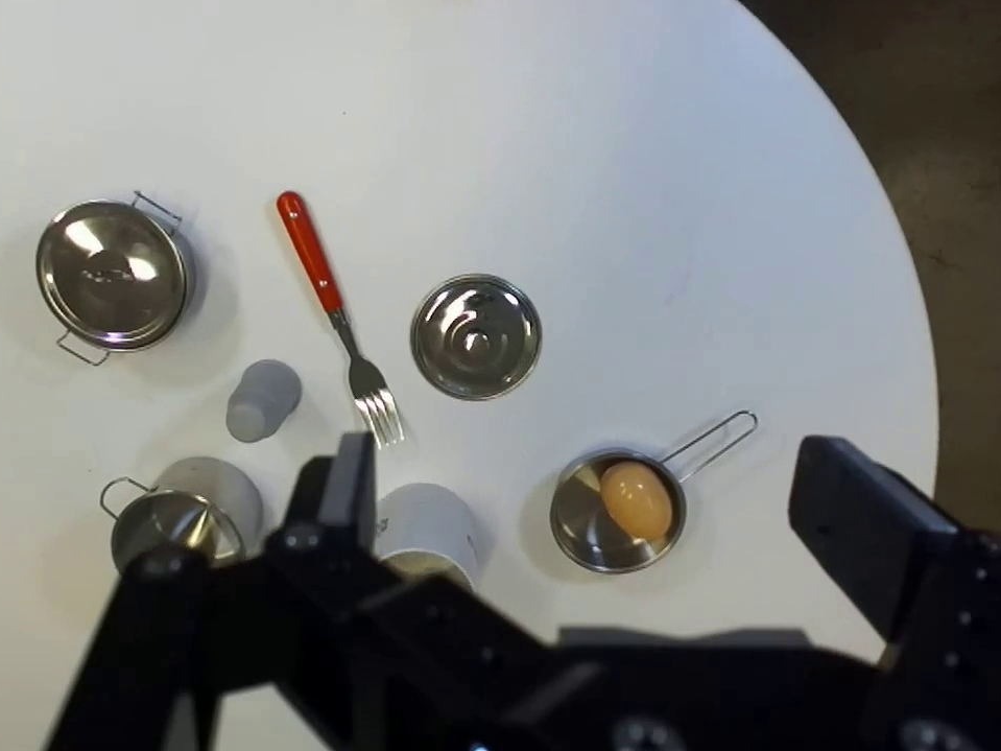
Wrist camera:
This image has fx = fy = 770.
the white mug at (424, 545) depth	19.7 inches.
the shaker at (262, 402) z-depth	19.5 inches.
estimated width of the shaker at (262, 402)	1.4 inches.
real distance the white mug at (424, 545) to the shaker at (262, 402)	5.5 inches.
